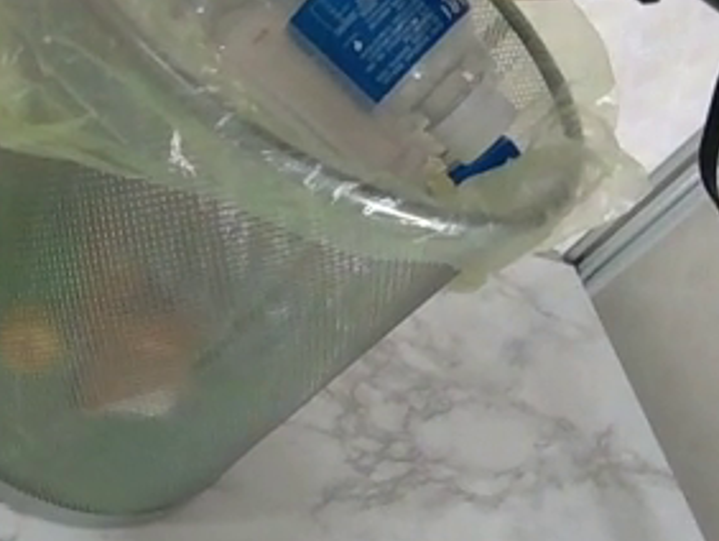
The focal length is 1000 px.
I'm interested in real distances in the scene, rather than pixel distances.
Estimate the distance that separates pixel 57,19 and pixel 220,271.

Around 0.106 meters

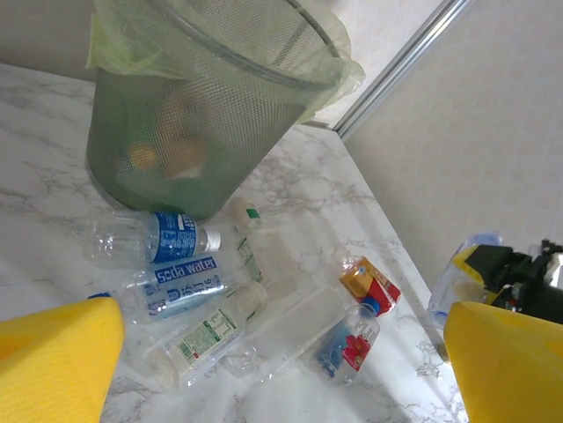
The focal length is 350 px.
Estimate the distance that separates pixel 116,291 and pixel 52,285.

Around 0.064 meters

